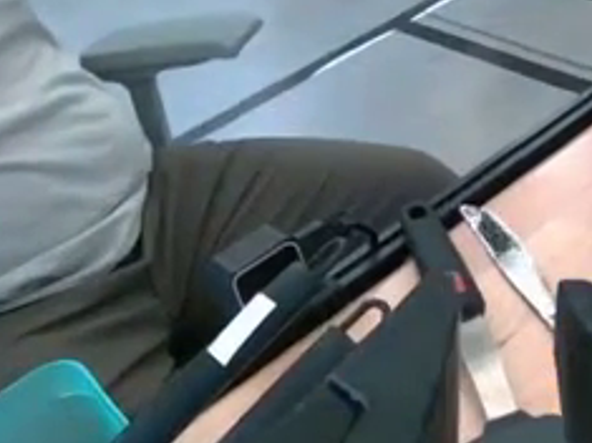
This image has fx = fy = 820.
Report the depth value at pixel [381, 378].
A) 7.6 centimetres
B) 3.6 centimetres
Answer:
A
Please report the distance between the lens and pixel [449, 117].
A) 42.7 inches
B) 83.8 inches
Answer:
B
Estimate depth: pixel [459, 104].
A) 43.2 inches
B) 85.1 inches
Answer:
B
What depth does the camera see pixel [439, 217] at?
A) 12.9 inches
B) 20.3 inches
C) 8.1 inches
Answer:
B
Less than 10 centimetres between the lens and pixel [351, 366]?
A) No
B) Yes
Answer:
B
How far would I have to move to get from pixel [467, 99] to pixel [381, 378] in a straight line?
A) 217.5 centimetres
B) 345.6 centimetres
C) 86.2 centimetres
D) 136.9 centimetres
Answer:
A
